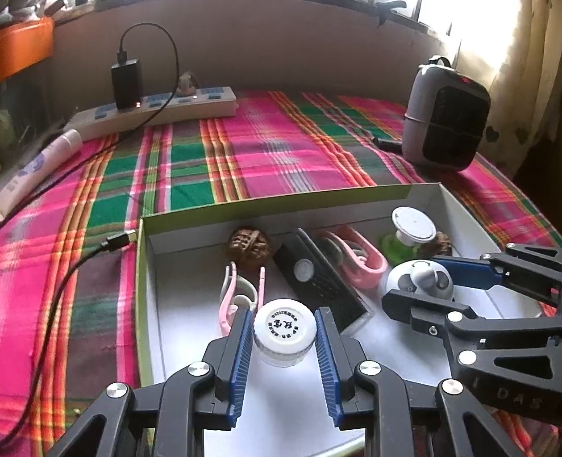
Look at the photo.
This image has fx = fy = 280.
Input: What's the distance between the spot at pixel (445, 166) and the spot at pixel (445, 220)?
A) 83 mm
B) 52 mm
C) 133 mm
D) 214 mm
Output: C
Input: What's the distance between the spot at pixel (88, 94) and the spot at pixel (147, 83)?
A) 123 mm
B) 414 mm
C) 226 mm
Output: A
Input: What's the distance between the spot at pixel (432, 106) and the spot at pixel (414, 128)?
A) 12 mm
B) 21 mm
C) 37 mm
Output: C
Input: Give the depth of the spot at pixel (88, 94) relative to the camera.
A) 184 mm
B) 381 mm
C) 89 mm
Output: B
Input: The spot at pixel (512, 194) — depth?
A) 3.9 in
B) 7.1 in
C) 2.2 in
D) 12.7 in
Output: D
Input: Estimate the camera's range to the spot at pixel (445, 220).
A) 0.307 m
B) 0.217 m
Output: B
